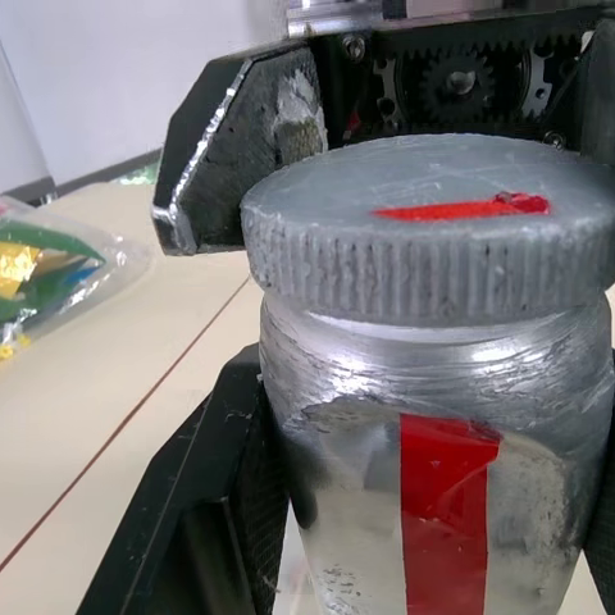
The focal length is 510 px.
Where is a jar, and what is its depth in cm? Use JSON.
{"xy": [437, 436], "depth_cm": 5.9}
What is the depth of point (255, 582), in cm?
6.8
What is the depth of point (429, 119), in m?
0.105
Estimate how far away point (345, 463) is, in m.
0.065
